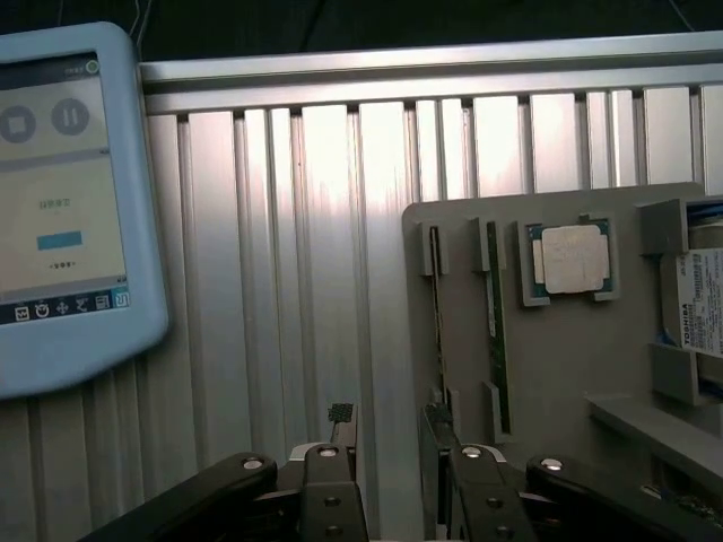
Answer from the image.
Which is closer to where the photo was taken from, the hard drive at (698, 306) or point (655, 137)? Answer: hard drive at (698, 306)
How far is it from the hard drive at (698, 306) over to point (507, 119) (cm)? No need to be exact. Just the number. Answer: 17
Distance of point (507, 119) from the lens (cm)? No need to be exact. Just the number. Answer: 31
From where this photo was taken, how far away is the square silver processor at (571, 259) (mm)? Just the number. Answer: 289
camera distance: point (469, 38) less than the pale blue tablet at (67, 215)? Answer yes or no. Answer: no
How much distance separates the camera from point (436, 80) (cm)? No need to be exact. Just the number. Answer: 31
